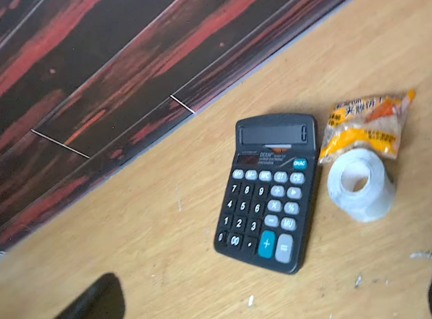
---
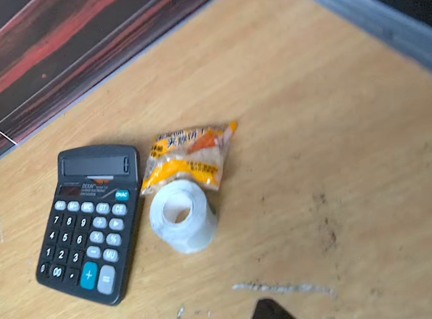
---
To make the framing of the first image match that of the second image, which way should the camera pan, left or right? right
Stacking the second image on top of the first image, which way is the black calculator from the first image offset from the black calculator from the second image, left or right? right
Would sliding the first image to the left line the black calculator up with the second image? yes
